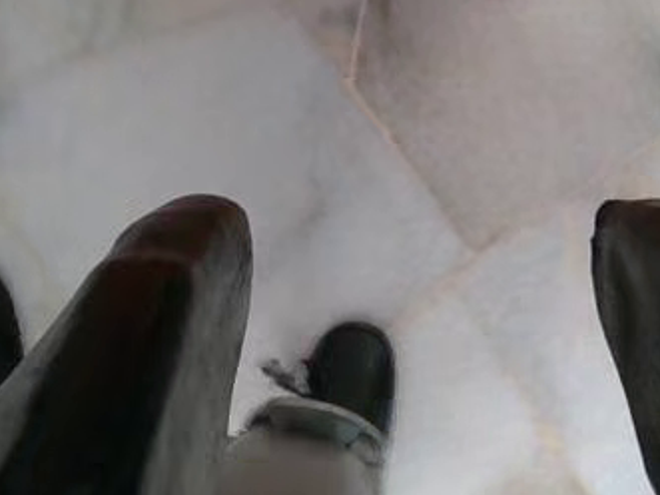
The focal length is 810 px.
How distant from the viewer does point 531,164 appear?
61.7cm

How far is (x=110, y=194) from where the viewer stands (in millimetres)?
663

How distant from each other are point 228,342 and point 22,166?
25.02 inches

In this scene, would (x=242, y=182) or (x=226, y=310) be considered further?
(x=242, y=182)

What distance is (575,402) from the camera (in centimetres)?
62.2

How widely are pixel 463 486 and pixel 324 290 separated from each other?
0.187m

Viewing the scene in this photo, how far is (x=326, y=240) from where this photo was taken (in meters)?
0.642

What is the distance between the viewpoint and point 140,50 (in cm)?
65.2

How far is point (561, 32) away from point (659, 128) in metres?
0.108

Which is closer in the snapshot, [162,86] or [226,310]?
[226,310]

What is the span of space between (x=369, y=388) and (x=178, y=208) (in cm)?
53.8

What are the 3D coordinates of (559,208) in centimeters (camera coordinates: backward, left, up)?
(-61.6, -18.0, 3.1)

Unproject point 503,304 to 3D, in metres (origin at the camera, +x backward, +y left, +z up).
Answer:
(-0.625, -0.136, -0.044)

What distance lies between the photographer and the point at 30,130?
0.668m

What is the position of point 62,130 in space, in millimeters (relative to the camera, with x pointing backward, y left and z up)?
(-665, 217, 96)

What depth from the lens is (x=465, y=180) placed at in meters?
0.624

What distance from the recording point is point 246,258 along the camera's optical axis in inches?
3.85

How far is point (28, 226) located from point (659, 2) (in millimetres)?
538

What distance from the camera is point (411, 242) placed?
2.075ft

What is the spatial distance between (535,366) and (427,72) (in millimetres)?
246

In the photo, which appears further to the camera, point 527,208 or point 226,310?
point 527,208
